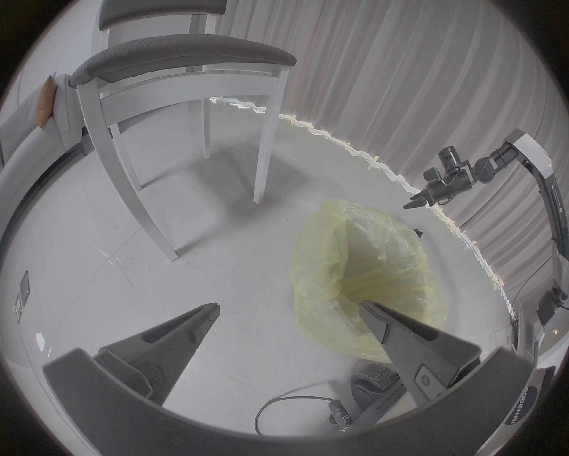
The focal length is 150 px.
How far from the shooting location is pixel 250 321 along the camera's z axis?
13.05 inches

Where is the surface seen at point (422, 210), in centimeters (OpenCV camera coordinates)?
(104.4, -14.3, 91.9)

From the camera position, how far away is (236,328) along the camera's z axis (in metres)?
0.315

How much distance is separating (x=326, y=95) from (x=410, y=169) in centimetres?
90.2

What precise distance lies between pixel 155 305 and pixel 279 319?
317mm

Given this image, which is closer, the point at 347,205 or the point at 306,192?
the point at 347,205

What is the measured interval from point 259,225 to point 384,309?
17.84 inches

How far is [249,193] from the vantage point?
571mm

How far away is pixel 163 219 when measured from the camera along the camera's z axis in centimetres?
42.0

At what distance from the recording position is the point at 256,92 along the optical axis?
0.774 feet

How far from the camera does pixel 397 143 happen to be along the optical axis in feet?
3.024

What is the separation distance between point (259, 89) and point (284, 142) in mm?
728

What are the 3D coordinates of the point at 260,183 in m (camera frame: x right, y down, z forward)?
(-0.076, -0.144, 0.470)

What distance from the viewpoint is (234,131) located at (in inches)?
34.55

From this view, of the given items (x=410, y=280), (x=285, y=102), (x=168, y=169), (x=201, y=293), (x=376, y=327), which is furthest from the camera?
(x=285, y=102)

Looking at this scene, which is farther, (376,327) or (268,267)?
(268,267)

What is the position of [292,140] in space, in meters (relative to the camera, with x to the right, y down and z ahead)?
(0.055, -0.605, 0.961)

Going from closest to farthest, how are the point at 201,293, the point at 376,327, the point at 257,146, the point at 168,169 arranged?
the point at 376,327
the point at 201,293
the point at 168,169
the point at 257,146

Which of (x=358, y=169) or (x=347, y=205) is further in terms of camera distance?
(x=358, y=169)

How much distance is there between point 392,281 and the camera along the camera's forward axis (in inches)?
10.20

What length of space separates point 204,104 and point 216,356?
0.800 meters

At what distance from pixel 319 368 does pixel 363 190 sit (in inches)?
32.80

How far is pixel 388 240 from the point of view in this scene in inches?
10.11
